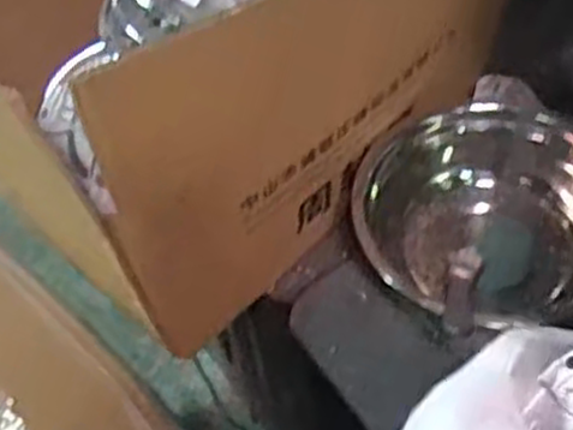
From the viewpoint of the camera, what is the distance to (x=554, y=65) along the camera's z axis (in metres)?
0.91

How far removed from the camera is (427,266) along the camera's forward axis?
0.78 meters

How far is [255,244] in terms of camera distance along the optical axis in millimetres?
740

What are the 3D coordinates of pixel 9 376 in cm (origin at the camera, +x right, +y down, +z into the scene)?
(-19.0, 11.1, 63.8)

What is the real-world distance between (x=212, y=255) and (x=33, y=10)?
268mm

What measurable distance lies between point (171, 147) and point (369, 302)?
0.26 meters

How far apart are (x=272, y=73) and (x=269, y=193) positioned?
139 millimetres

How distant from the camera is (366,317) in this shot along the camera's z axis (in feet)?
2.54

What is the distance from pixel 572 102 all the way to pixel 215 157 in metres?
0.49

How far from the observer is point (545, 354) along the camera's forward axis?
0.37m

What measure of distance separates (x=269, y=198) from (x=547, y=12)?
0.37 meters

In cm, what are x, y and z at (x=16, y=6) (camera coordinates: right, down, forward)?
(-22.6, -17.6, 76.1)

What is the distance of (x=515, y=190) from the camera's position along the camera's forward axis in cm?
76.9

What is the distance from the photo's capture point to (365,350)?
2.529 ft

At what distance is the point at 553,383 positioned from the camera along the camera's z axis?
370 millimetres

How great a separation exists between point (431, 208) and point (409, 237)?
0.03m

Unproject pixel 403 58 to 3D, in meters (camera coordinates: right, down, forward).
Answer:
(0.096, -0.129, 0.733)

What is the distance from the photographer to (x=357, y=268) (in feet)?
2.55
